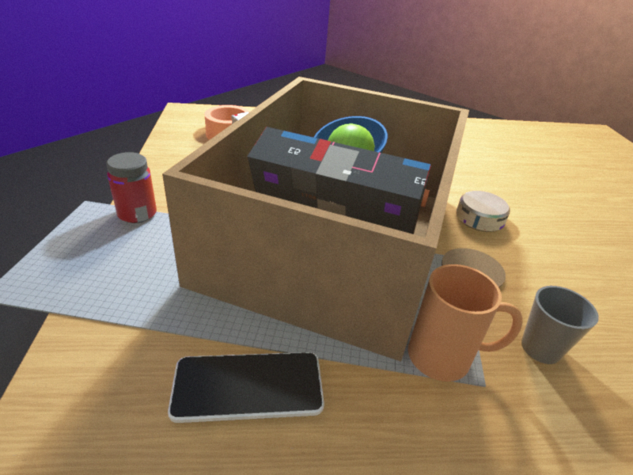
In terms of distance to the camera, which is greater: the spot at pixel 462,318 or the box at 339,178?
the box at 339,178
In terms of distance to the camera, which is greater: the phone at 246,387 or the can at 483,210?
the can
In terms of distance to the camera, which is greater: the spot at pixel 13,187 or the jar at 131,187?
the spot at pixel 13,187
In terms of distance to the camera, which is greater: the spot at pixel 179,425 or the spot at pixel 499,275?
the spot at pixel 499,275
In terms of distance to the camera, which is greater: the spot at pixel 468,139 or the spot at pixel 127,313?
the spot at pixel 468,139
